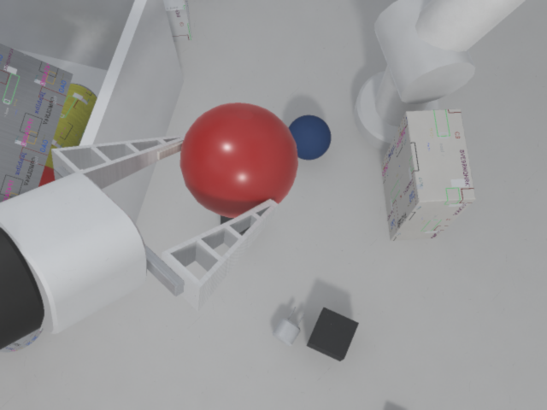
Find the depth of the cube near (332, 334).
A: 18.4in
B: 41.4in
C: 27.6in
D: 12.2in
C
Any idea how far the ball near (310, 137) is from the cube near (332, 334)?
A: 9.3in
B: 17.0in
C: 5.1in
D: 2.8in
A
Would you say pixel (229, 215) is behind the ball near (310, 137), depth-wise, from the camera's view?
A: Yes
B: No
B
Does the gap between the lens and pixel (282, 323) exceed 10in?
A: No
B: Yes
B
Let me know the depth of pixel (428, 3).
A: 46.7in
B: 24.9in
B
Is pixel (370, 102) out past 10in from the camera?
A: No
B: Yes
B
Distance of pixel (382, 135) from the lens?
A: 30.9in
B: 15.5in
C: 7.7in
A
